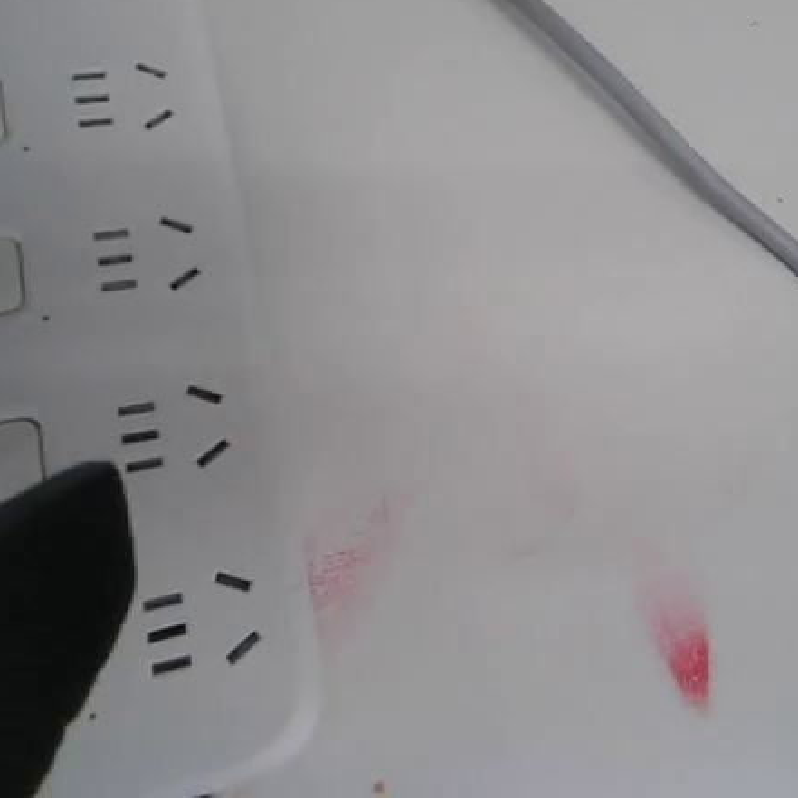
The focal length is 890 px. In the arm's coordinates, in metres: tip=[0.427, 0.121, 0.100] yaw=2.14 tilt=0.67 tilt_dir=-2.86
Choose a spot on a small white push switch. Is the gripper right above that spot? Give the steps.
Small white push switch: pixel (9, 446)
Going straight down, the gripper lands at: (377, 580)
Gap right in the picture: about -0.084 m
Gap up in the picture: about 0.026 m
Picture right, in the arm's axes = (cos(yaw), sin(yaw)) = (cos(2.14), sin(2.14)) = (-0.539, 0.842)
Picture up, in the arm's axes = (-sin(yaw), cos(yaw)) = (-0.842, -0.539)
Move = gap right * picture right + gap up * picture up = -0.084 * (-0.539, 0.842) + 0.026 * (-0.842, -0.539) = (0.023, -0.085) m
Target = tip + move = (0.427, 0.121) + (0.023, -0.085) = (0.450, 0.036) m
Distance to move = sqrt(0.023^2 + (-0.085)^2) = 0.088 m
Lined up (within 0.02 m)? 0.088 >= 0.02, so no
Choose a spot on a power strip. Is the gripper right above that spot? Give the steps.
Power strip: pixel (91, 319)
Going straight down, the gripper lands at: (377, 580)
Gap right in the picture: about -0.072 m
Gap up in the picture: about 0.056 m
Picture right, in the arm's axes = (cos(yaw), sin(yaw)) = (cos(2.14), sin(2.14)) = (-0.539, 0.842)
Picture up, in the arm's axes = (-sin(yaw), cos(yaw)) = (-0.842, -0.539)
Move = gap right * picture right + gap up * picture up = -0.072 * (-0.539, 0.842) + 0.056 * (-0.842, -0.539) = (-0.008, -0.091) m
Target = tip + move = (0.427, 0.121) + (-0.008, -0.091) = (0.419, 0.030) m
Distance to move = sqrt((-0.008)^2 + (-0.091)^2) = 0.091 m
Lined up (within 0.02 m)? 0.091 >= 0.02, so no
